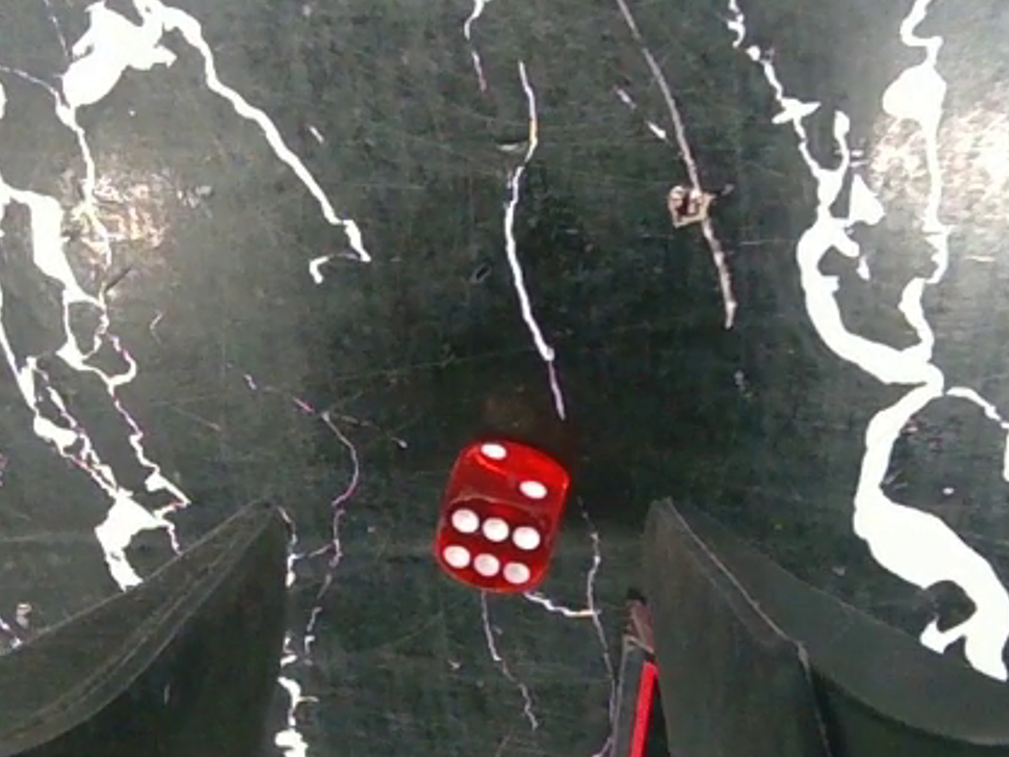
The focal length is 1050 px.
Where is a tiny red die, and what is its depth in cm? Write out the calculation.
Pixel: (504, 501)
Edges: (481, 589), (521, 444)
Apparent size = √((521 - 481)² + (589 - 444)²) = 150 px
Actual size ≈ 2.3 cm
Distance from the camera = focal length · actual size / apparent size = 1050 · 2.3 / 150 = 16.1 cm
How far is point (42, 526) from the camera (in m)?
0.198
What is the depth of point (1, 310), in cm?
17.7
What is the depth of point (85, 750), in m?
0.073
